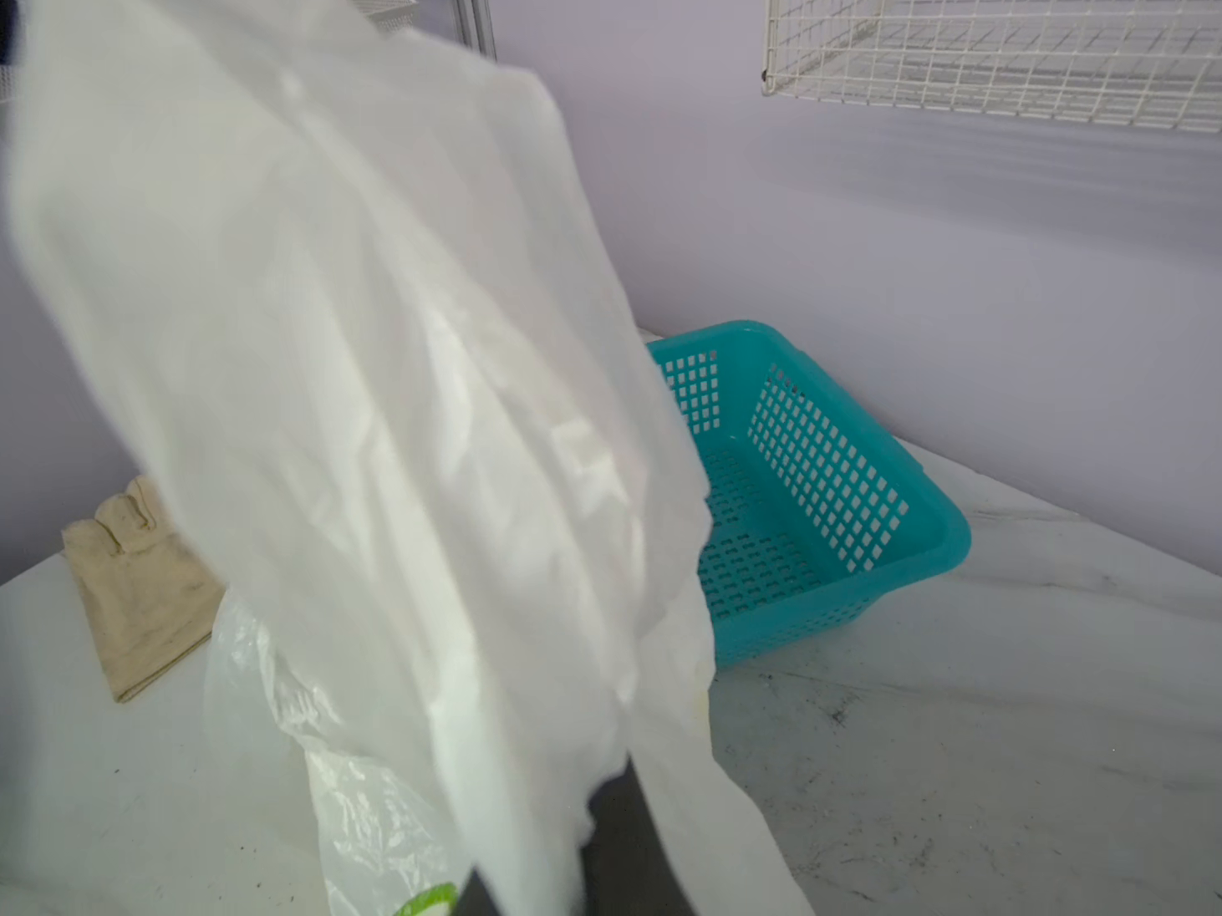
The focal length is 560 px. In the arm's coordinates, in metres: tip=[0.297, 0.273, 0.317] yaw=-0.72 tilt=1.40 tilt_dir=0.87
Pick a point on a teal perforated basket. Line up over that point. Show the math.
Teal perforated basket: pixel (837, 524)
Spot straight below the gripper: below the picture
Offset right in the picture ≈ 0.185 m
Offset up in the picture ≈ 0.243 m
Picture right, in the arm's axes = (cos(yaw), sin(yaw)) = (cos(-0.72), sin(-0.72)) = (0.752, -0.659)
Picture up, in the arm's axes = (-sin(yaw), cos(yaw)) = (0.659, 0.752)
Move = offset right × picture right + offset up × picture up = 0.185 × (0.752, -0.659) + 0.243 × (0.659, 0.752) = (0.299, 0.061) m
New position = tip + move = (0.297, 0.273) + (0.299, 0.061) = (0.596, 0.334) m
Distance to move = √(0.299² + 0.061²) = 0.305 m
Lined up before moving (within 0.02 m)? 0.305 ≥ 0.02, so no
